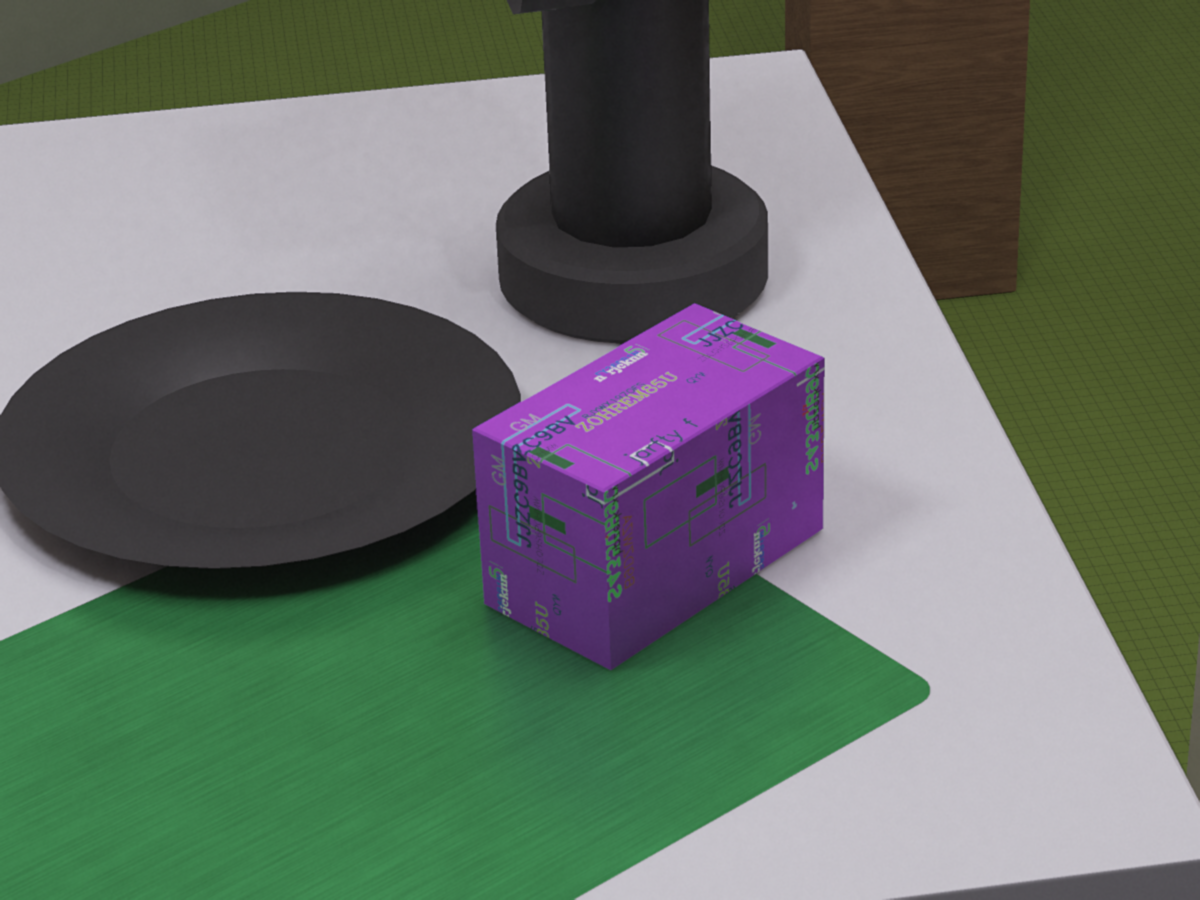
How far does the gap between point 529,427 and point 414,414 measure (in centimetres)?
15.8

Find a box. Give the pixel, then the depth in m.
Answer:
[650,482], 0.995 m

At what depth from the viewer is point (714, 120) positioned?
140.2cm

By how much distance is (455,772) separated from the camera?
971 millimetres

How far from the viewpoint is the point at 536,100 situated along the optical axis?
1.429 meters

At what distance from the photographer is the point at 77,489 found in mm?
1113

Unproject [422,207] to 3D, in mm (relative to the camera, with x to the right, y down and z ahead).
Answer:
(-83, -113, 1333)

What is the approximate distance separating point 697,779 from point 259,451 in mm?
271

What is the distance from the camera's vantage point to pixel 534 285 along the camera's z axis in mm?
1218

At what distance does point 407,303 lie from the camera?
1.255 metres

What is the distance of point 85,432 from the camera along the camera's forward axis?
1154mm

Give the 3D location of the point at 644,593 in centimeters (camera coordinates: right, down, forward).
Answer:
(1.6, 5.1, 101.6)

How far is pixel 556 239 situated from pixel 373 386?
4.21 inches

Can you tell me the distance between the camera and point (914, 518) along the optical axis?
109.6cm

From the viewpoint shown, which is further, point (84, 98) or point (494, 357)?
point (84, 98)

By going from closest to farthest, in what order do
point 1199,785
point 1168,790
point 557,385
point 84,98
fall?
point 1168,790, point 557,385, point 1199,785, point 84,98

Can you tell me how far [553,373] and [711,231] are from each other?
9.6 cm

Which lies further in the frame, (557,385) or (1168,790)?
(557,385)
